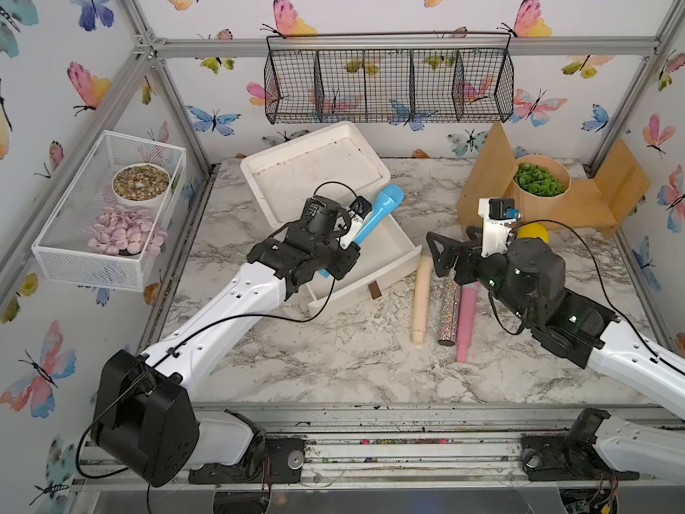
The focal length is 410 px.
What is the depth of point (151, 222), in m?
0.669
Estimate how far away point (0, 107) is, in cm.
62.8
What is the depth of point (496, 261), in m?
0.626
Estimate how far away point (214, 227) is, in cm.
109.5
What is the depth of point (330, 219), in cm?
64.0
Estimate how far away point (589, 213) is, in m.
1.021
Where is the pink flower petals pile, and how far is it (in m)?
(120, 230), 0.637 m
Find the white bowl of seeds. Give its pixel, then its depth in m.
(135, 183), 0.735 m
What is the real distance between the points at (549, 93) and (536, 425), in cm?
79.7
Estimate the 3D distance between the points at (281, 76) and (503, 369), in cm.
83.2
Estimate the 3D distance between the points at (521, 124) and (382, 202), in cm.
57.1
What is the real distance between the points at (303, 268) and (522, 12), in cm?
76.4
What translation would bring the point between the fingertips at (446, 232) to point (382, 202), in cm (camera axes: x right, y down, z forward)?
-11.2, -5.5, 9.7
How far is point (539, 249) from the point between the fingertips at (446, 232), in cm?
20.7
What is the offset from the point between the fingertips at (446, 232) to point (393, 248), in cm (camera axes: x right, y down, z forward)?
-8.6, 5.2, 23.2
